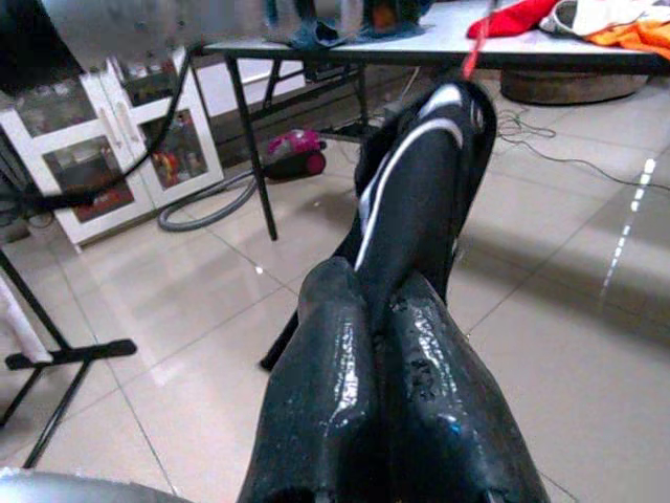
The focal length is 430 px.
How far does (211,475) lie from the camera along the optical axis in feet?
2.898

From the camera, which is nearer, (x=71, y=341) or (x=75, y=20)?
(x=75, y=20)

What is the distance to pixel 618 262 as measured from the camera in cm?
118.6

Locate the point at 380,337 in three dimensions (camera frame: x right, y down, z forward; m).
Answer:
(0.007, 0.015, 0.072)

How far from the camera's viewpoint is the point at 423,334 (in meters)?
0.066

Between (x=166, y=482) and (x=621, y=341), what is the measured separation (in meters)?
1.047

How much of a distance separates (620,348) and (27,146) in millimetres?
1911

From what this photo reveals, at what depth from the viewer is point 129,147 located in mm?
1712

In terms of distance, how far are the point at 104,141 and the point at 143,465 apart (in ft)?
4.097

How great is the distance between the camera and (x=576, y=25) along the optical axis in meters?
0.726

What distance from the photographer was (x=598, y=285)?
1.120 metres

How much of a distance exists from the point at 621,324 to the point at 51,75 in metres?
1.167

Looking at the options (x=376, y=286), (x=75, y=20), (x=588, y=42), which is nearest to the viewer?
(x=376, y=286)

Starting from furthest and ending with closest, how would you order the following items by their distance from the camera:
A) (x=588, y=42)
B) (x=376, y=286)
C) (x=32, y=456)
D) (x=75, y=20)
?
(x=32, y=456)
(x=588, y=42)
(x=75, y=20)
(x=376, y=286)

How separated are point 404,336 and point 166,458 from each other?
104.6 cm

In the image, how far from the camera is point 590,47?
67.9 centimetres

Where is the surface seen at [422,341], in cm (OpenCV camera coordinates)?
(1.3, 1.4, 6.5)

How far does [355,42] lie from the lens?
101.5 centimetres

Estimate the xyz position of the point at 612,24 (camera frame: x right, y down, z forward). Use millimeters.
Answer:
(451, -362, 691)

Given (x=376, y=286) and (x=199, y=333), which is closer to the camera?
(x=376, y=286)

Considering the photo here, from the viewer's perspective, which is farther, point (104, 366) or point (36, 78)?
point (104, 366)

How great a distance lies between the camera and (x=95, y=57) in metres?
0.229

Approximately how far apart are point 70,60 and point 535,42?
77.1 centimetres
